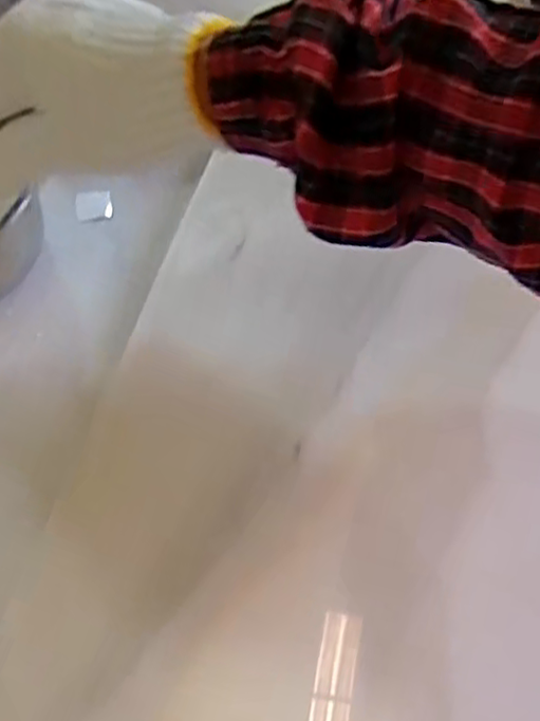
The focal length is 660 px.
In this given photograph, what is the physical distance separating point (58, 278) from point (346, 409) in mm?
211

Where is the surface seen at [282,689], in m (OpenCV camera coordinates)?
(0.005, 0.147, 0.270)

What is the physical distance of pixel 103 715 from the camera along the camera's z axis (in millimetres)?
267

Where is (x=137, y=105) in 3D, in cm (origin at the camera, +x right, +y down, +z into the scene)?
(-5.5, -10.3, 32.9)

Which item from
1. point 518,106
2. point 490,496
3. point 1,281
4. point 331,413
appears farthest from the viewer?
point 1,281

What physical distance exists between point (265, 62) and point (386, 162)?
6.2cm

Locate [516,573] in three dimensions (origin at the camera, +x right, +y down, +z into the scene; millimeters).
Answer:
(115, 99, 286)

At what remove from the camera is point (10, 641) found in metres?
0.30

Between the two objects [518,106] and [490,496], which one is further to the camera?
[490,496]

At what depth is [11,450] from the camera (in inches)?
14.51

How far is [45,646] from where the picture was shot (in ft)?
0.96

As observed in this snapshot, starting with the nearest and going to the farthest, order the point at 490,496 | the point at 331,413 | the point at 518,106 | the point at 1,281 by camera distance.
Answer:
the point at 518,106, the point at 490,496, the point at 331,413, the point at 1,281

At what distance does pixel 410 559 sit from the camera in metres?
0.30

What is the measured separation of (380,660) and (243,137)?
9.38 inches

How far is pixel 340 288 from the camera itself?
398 millimetres

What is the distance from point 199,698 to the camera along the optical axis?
0.27 meters

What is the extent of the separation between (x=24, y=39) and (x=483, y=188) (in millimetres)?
209

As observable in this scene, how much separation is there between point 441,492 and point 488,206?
0.413 ft

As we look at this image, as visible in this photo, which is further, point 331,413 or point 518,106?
point 331,413

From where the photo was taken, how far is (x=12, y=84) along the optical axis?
0.36 metres

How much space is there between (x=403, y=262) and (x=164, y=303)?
140 mm

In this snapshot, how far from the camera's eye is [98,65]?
0.33 metres
